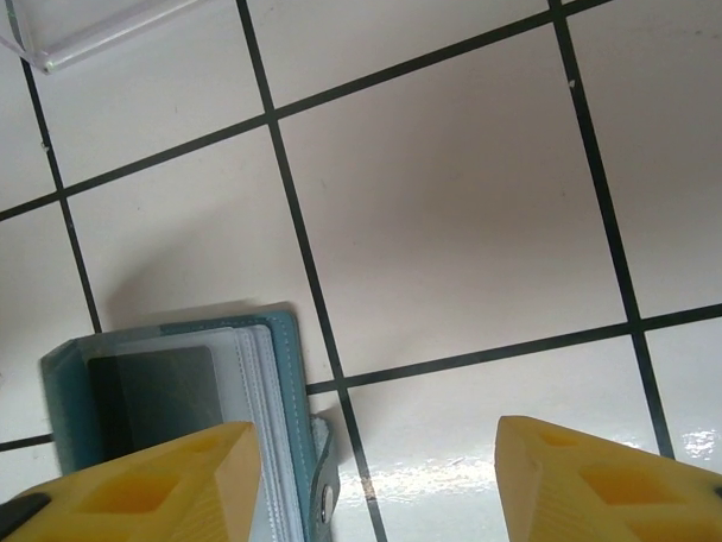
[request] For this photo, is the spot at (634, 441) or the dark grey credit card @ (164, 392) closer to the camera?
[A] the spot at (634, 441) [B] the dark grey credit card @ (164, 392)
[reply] A
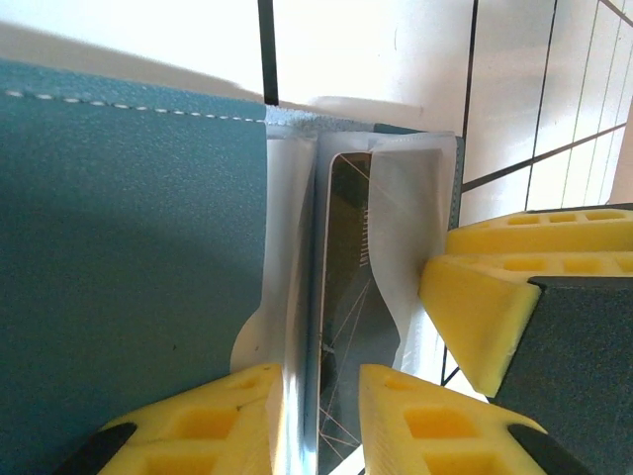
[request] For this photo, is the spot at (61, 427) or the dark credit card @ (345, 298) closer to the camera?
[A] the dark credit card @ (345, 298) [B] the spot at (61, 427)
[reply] B
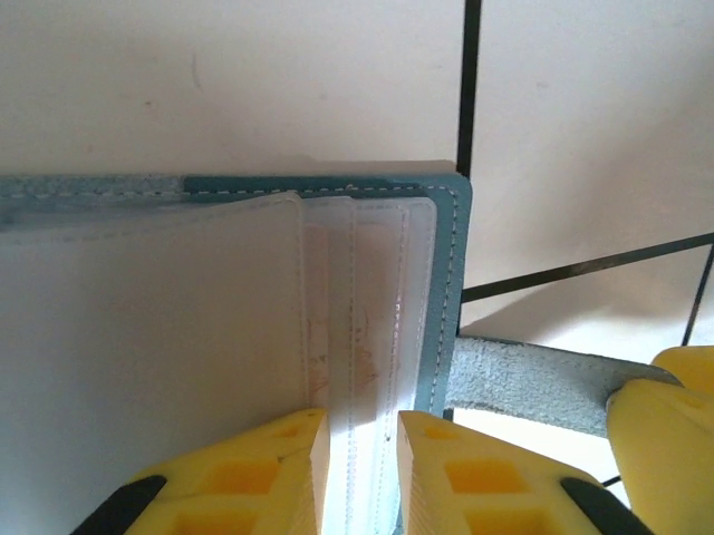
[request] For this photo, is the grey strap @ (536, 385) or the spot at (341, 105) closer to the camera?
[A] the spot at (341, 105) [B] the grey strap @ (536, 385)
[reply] A
